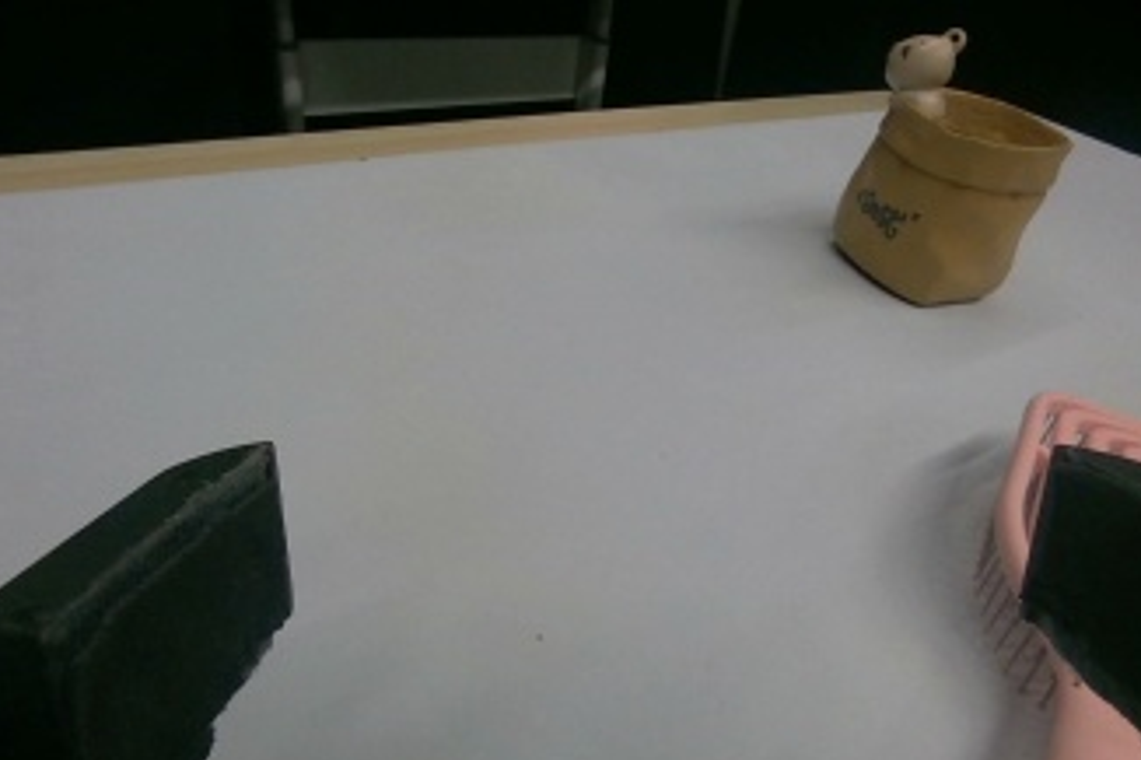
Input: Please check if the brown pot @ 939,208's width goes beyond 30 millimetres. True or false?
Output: True.
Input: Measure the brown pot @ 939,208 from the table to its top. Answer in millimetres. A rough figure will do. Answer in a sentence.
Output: It's 77 millimetres tall.
